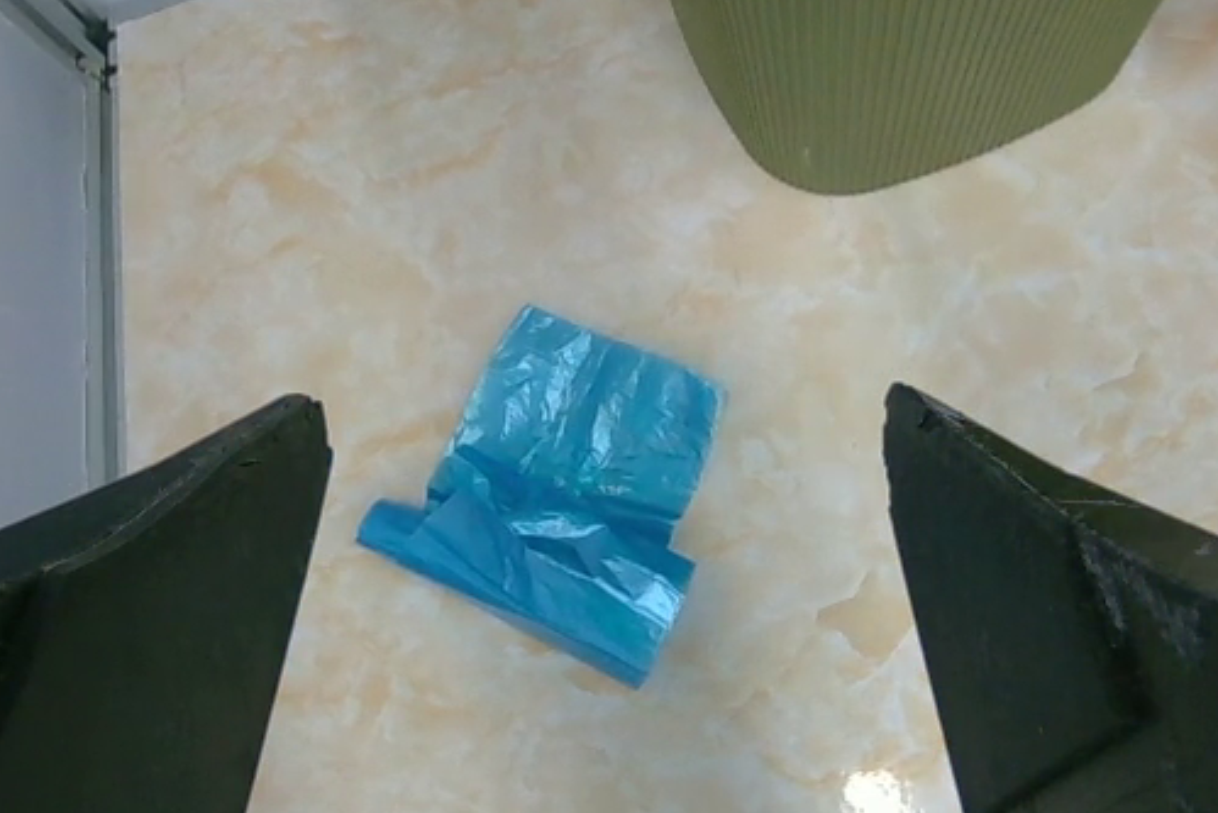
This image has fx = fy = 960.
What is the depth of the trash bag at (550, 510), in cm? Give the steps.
Physical size: about 12.9 cm
Edge pixels: (497, 613), (636, 350)
Apparent size = sqrt((636 - 497)^2 + (613 - 350)^2) = 297 px
Depth = focal length * physical size / apparent size = 960 * 12.9 / 297 = 41.7 cm
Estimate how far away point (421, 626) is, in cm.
41.7
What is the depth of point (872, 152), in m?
0.422
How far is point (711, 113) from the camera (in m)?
0.490
